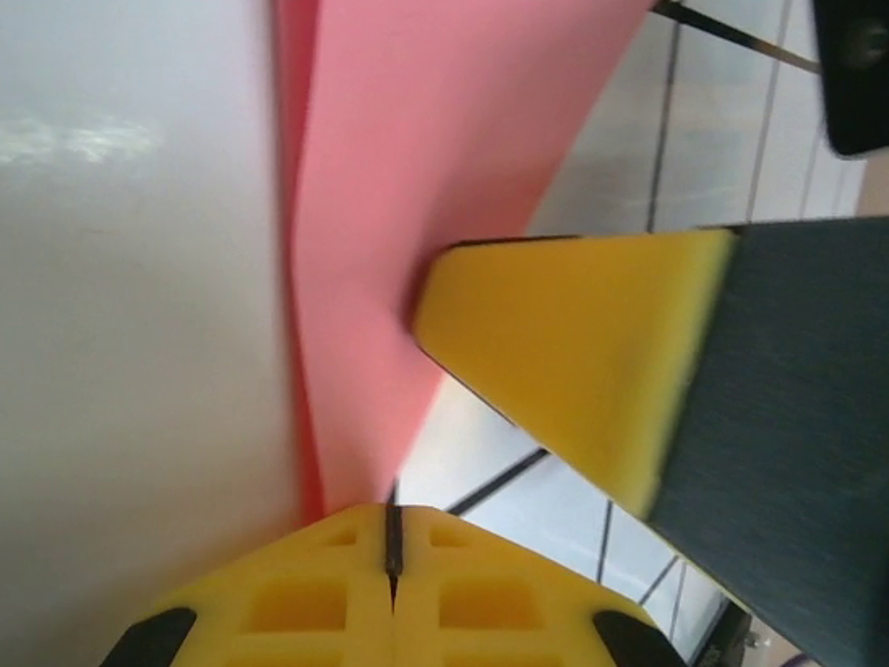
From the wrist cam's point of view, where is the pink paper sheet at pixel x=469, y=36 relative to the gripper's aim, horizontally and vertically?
1 centimetre right, 7 centimetres up.
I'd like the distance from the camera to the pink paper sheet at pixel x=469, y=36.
10 centimetres.
